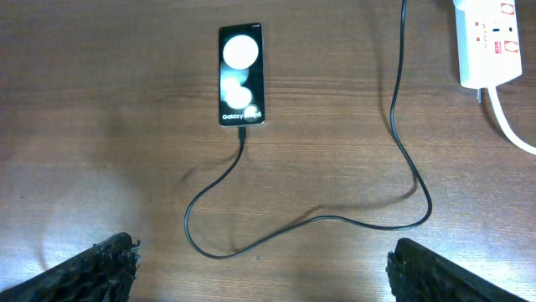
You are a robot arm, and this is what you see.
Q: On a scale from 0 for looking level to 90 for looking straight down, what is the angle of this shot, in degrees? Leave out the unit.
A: 78
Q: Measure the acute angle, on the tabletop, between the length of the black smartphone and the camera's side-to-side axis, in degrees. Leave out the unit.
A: 88
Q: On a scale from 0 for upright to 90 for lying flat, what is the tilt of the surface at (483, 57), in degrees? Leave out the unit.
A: 81
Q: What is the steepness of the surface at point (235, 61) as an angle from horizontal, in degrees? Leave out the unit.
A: 0
